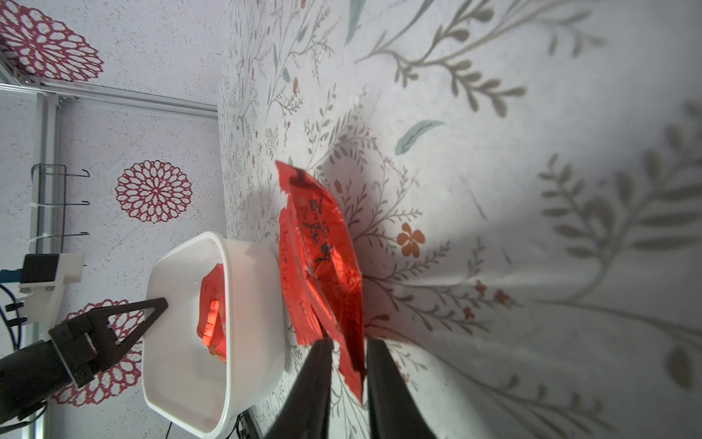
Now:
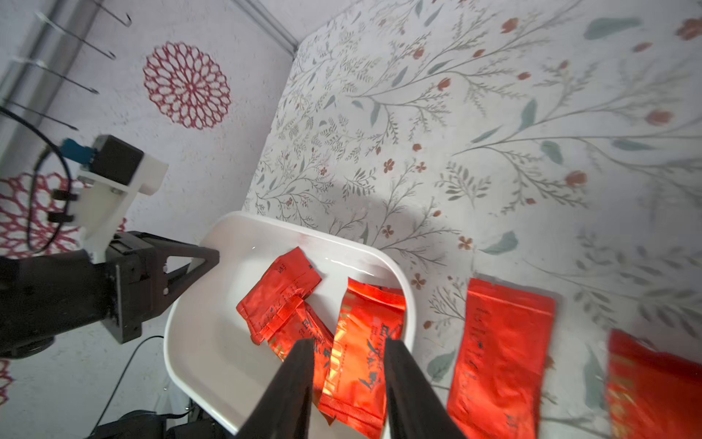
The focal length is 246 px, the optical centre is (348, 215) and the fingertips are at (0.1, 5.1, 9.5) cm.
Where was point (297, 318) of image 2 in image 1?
[218, 316]
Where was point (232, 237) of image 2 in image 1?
[171, 282]
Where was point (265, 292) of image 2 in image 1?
[204, 310]
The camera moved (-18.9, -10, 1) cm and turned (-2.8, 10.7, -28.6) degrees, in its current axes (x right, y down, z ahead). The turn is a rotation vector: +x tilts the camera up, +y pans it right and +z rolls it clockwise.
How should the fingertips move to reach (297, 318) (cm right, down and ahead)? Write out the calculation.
Match in image 1: (218, 316)
Lens distortion: small
Corrected for the turn = (218, 316) rotated by (2.8, -10.7, 28.6) degrees = (120, 220)
Parallax in x = 120 - 297 = -177 px
Pixels from centre = 120 - 348 = -228 px
Depth = (focal length * move right - pixels from centre * move ahead) / parallax = (246 * (-18.9) - (-228) * 1) / (-177) = (-4649.4 - (-228)) / (-177) = -4421.4 / (-177) = 25.0 cm
Right of the camera ~ -5.1 cm
Down from the camera ~ 9.8 cm
From the fingertips = (right, down, depth) - fingertips = (-5.1, 9.8, 25.0) - (0.1, 5.1, 9.5) = (-5.2, 4.7, 15.5) cm
Between the fingers? no
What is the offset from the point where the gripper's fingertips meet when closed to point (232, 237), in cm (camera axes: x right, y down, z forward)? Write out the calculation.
Match in image 1: (171, 282)
Lens distortion: small
Corrected for the turn = (171, 282) rotated by (2.8, -10.7, 28.6) degrees = (81, 159)
Parallax in x = 81 - 232 = -151 px
Pixels from centre = 81 - 348 = -267 px
Depth = (focal length * move right - pixels from centre * move ahead) / parallax = (246 * (-18.9) - (-267) * 1) / (-151) = (-4649.4 - (-267)) / (-151) = -4382.4 / (-151) = 29.0 cm
Right of the camera = (x - centre x) * depth / focal length = (232 - 348) * 29.0 / 246 = -13.7 cm
Down from the camera = (y - centre y) * depth / focal length = (237 - 215) * 29.0 / 246 = 2.6 cm
From the fingertips = (right, down, depth) - fingertips = (-13.7, 2.6, 29.0) - (0.1, 5.1, 9.5) = (-13.8, -2.5, 19.5) cm
Between the fingers? no
